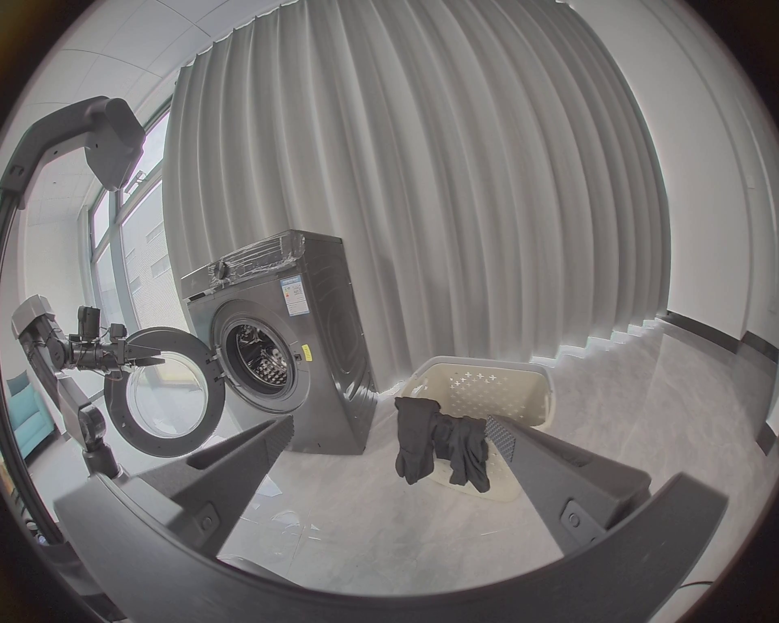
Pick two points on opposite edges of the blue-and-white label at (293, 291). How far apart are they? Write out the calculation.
Physical size ≈ 11.1 cm
Opposite edges: (290, 277), (299, 315)
Size in pixels = √((299 − 290)² + (315 − 277)²) = 39 px
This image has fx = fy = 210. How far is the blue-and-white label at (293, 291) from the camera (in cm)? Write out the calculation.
Depth = focal length × physical size ÷ size in pixels = 210 × 11.1 ÷ 39 = 59.8 cm
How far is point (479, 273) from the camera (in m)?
0.927
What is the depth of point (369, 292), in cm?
99.7
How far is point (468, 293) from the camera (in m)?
0.989
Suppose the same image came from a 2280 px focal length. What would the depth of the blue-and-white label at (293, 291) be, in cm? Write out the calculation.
Depth = focal length × physical size ÷ size in pixels = 2280 × 11.1 ÷ 39 = 648.9 cm
